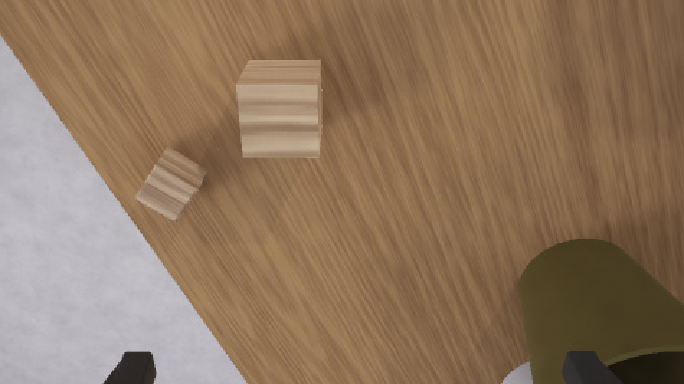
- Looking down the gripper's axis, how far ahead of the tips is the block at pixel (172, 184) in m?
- Roughly 0.124 m
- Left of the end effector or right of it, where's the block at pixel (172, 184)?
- Left
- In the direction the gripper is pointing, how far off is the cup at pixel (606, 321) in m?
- Roughly 0.071 m
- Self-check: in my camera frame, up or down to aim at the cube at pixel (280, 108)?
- Up
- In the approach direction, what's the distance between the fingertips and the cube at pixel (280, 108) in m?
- Roughly 0.112 m
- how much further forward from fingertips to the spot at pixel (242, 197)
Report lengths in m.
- Roughly 0.145 m
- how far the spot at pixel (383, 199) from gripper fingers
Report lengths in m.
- Roughly 0.149 m
